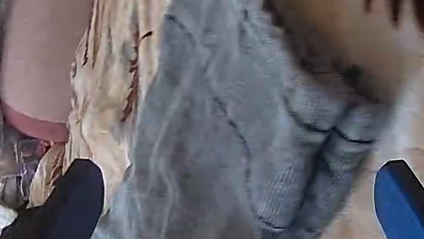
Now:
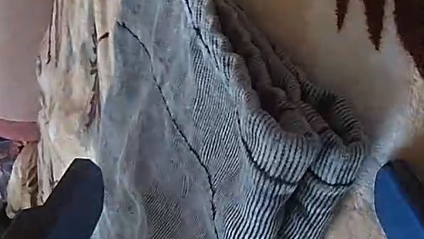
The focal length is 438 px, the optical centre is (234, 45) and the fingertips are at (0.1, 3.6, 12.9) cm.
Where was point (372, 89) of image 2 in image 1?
[391, 62]
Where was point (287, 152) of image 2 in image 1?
[320, 103]
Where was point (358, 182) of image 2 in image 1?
[377, 143]
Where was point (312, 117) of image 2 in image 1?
[340, 82]
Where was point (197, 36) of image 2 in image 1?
[244, 18]
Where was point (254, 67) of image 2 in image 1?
[294, 41]
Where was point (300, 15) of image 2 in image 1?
[333, 3]
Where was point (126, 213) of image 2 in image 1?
[156, 197]
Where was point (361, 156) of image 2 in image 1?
[380, 115]
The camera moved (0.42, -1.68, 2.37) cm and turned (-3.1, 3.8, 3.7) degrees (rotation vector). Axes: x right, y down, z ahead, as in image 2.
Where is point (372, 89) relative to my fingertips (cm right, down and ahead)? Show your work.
Match in image 1: (391, 62)
Lens distortion: small
With the camera's turn undone = (391, 62) rotated by (3.1, -3.8, -3.7) degrees = (359, 29)
Shift in y = 29 − 89 = -60 px
Pixels from centre = 29 − 45 = -16 px
Depth = (focal length × move down − pixels from centre × move ahead) / shift = (438 × (-1.68) − (-16) × 2.37) / (-60) = (-735.84 − (-37.92)) / (-60) = -697.92 / (-60) = 11.6 cm
Right of the camera = (x − centre x) × depth / focal length = (372 − 234) × 11.6 / 438 = 3.7 cm
Down from the camera = (y − centre y) × depth / focal length = (89 − 45) × 11.6 / 438 = 1.2 cm
Offset = (right, down, depth) − fingertips = (3.7, 1.2, 11.6) − (0.1, 3.6, 12.9) = (3.6, -2.4, -1.3) cm
If I closed now, would that point be between the fingertips? no
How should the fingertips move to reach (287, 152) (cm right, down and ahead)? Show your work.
Match in image 1: (320, 103)
Lens distortion: small
With the camera's turn undone = (320, 103) rotated by (3.1, -3.8, -3.7) degrees = (293, 74)
Shift in y = 74 − 152 = -78 px
Pixels from centre = 74 − 45 = 29 px
Depth = (focal length × move down − pixels from centre × move ahead) / shift = (438 × (-1.68) − 29 × 2.37) / (-78) = (-735.84 − 68.73) / (-78) = -804.57 / (-78) = 10.3 cm
Right of the camera = (x − centre x) × depth / focal length = (287 − 234) × 10.3 / 438 = 1.2 cm
Down from the camera = (y − centre y) × depth / focal length = (152 − 45) × 10.3 / 438 = 2.5 cm
Offset = (right, down, depth) − fingertips = (1.2, 2.5, 10.3) − (0.1, 3.6, 12.9) = (1.1, -1.1, -2.6) cm
If I closed now, would that point be between the fingertips? maybe
